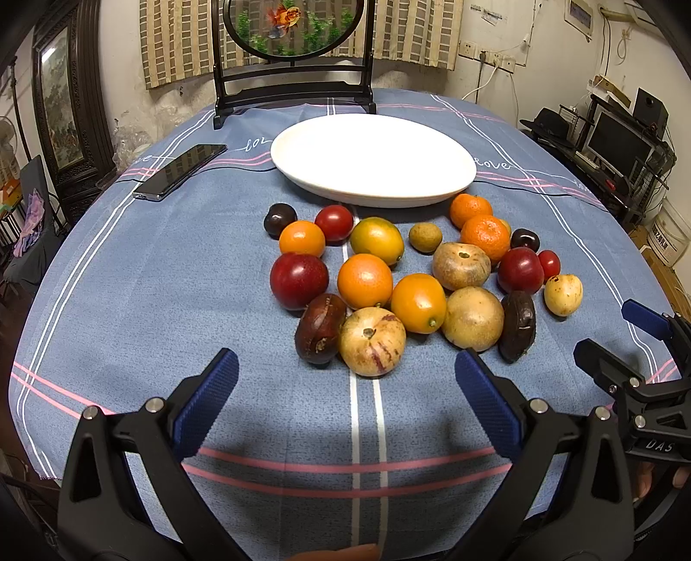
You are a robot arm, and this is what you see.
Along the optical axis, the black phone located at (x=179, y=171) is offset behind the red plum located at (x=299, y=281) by 14.5 centimeters.
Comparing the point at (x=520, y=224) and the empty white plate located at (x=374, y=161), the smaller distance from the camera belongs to the point at (x=520, y=224).
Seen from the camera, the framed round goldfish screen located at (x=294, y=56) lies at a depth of 43.3 centimeters.
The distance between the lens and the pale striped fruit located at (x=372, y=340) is 13.9 centimeters.
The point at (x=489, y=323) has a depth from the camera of 14.7 centimeters.
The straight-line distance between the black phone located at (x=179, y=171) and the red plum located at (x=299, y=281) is 29.6 centimeters.
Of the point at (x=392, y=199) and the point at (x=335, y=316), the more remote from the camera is the point at (x=392, y=199).
